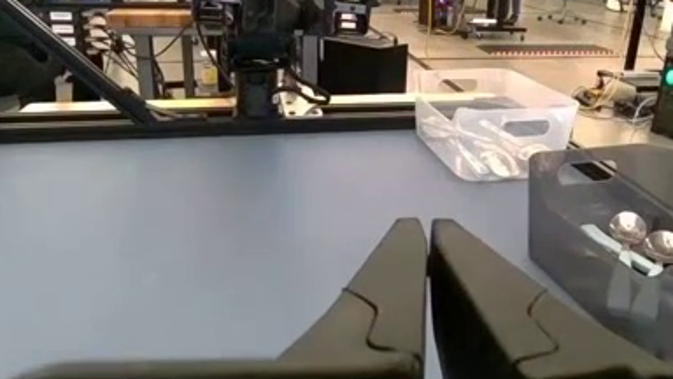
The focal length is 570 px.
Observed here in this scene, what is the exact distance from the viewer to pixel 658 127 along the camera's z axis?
339.3 cm

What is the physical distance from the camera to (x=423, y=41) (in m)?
4.52

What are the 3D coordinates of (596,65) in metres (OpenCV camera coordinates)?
(2.013, -0.953, 4.276)

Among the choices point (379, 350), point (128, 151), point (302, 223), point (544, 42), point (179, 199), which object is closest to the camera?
point (379, 350)

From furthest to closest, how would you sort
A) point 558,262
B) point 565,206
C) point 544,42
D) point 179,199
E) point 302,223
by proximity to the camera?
point 544,42 → point 179,199 → point 302,223 → point 565,206 → point 558,262

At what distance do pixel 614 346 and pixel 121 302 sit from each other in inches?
16.06

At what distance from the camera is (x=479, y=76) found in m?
0.77

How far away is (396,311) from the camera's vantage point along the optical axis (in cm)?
7.2

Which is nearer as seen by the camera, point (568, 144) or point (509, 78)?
point (568, 144)

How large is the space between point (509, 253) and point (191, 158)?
38.3cm

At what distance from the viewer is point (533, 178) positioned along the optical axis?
45.3 cm

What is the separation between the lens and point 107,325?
1.298 ft

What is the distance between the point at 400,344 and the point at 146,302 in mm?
389

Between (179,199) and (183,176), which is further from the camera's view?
(183,176)

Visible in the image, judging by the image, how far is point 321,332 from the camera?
0.07m

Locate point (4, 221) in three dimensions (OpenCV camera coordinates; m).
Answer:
(-0.300, 0.029, 0.534)

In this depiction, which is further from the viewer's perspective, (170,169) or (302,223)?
(170,169)

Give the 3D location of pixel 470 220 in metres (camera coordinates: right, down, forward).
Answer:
(0.126, 0.028, 0.533)

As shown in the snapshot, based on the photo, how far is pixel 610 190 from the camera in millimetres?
484

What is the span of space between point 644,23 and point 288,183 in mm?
4339

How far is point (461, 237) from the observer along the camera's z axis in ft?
0.32

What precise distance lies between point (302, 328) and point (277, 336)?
0.02 m

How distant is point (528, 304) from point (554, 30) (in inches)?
200.54
